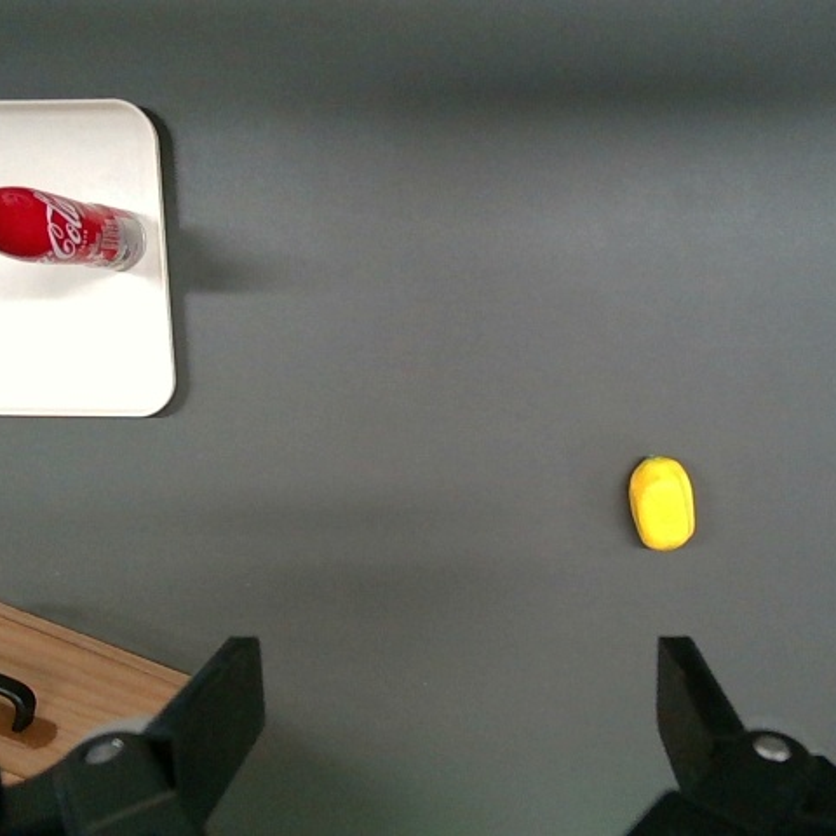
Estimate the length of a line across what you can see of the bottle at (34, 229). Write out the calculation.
Real size ≈ 4.8 cm
Edge pixels: (29, 261), (41, 192)
Size in the image = √((41 − 29)² + (261 − 192)²) = 70 px
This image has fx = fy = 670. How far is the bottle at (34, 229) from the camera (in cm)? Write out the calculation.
Distance = focal length × real size / size in the image = 670 × 4.8 / 70 = 45.9 cm
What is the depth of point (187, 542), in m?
0.612
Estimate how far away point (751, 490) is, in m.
0.580
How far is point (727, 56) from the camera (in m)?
0.525
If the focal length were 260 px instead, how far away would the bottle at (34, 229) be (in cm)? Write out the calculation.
Distance = focal length × real size / size in the image = 260 × 4.8 / 70 = 17.8 cm
